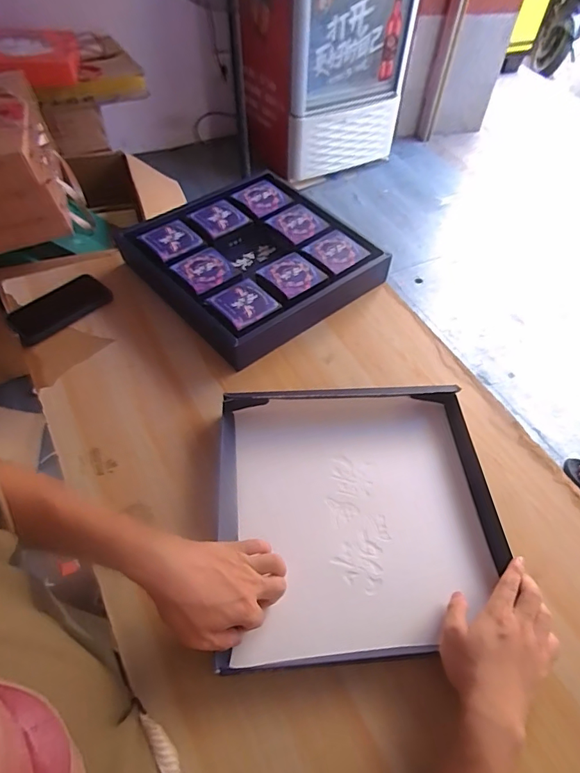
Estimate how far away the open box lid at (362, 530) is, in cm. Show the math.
Edge pixels: (217, 530), (503, 530)
Physical size ≈ 37.1 cm
Apparent size = 503 - 217 = 286 px
Focal length ≈ 440 px
Depth = focal length · physical size / apparent size = 440 · 37.1 / 286 = 57.1 cm
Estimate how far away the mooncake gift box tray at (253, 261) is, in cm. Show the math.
Edge pixels: (118, 238), (390, 262)
Physical size ≈ 48.4 cm
Apparent size = √((390 - 118)² + (262 - 238)²) = 273 px
Depth = focal length · physical size / apparent size = 440 · 48.4 / 273 = 78.0 cm
